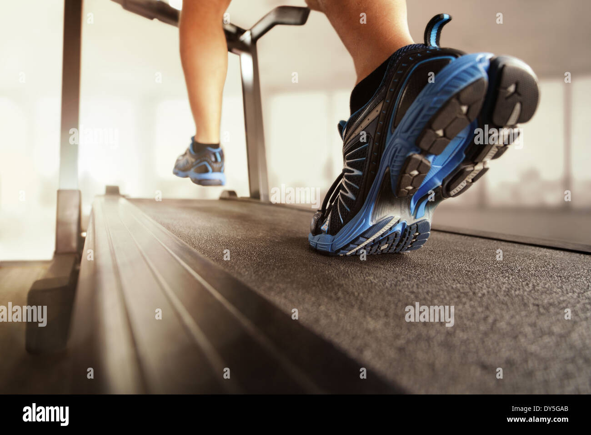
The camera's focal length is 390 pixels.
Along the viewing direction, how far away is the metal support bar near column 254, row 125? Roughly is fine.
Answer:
1812 millimeters
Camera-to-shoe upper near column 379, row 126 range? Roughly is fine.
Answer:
406 millimeters
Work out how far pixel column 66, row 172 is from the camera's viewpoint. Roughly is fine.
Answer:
1091 millimeters
